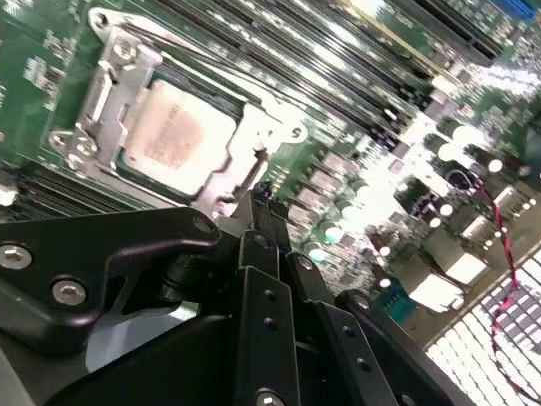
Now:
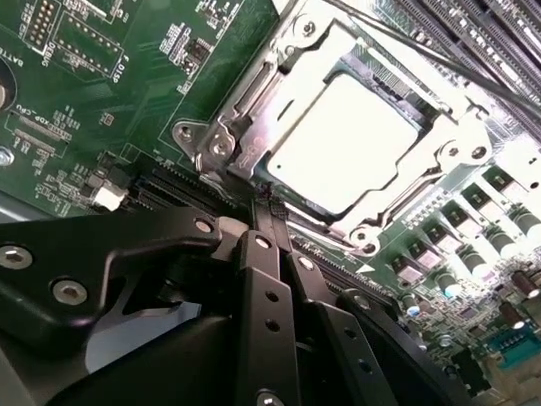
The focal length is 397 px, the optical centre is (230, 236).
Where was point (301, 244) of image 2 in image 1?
hidden
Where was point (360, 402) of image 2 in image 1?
on the gripper
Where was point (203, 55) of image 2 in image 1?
[58, 79]
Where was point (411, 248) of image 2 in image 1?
hidden
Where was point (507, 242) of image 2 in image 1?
[346, 206]
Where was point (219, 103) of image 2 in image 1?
[77, 114]
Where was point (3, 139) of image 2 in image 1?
out of view
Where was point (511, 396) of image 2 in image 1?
hidden
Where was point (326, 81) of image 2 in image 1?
[148, 87]
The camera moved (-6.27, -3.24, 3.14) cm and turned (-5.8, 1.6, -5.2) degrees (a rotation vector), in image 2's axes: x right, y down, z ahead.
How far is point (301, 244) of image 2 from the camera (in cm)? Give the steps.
Match in image 1: hidden, so can't triangulate
Estimated depth: about 17.4 cm
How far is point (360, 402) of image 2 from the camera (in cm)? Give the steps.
Match in image 1: it moves with the camera, so can't triangulate
Estimated depth: about 7.2 cm
